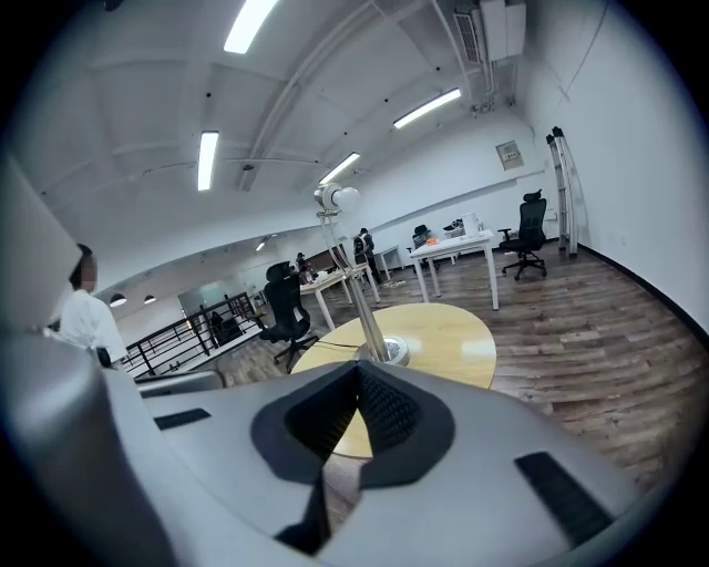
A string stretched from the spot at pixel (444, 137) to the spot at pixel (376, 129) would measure 1.62m.
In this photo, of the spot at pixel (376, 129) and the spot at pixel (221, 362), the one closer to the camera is the spot at pixel (221, 362).
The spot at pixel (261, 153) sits 2.59m from the camera.
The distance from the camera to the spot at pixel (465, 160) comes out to 2.86m.
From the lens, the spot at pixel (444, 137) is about 2.91m away.
